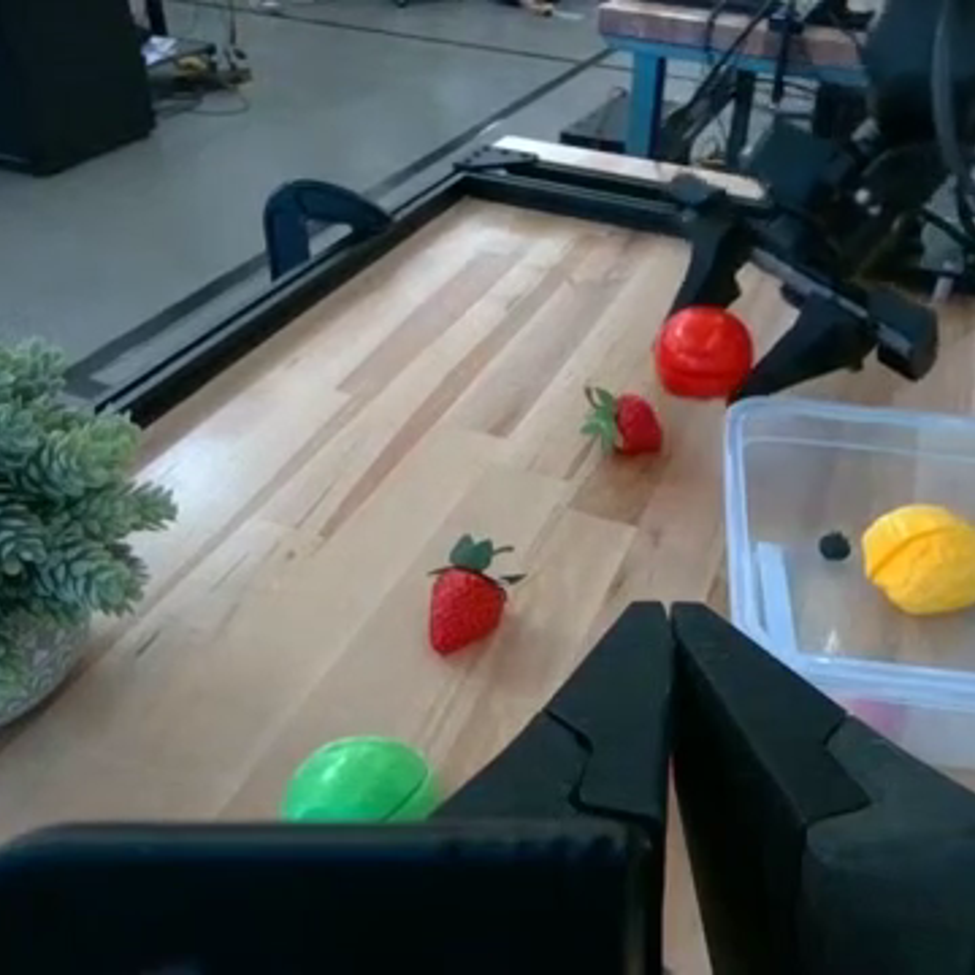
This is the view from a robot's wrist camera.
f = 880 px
1. From the camera's view, is it untrue that the yellow fruit at pixel (935, 559) is not to the left of the red tomato at pixel (700, 342)?
no
2. Would a block dropped immediately to the image-right of the red tomato at pixel (700, 342) crowd the space between the red tomato at pixel (700, 342) and the yellow fruit at pixel (935, 559)?
yes
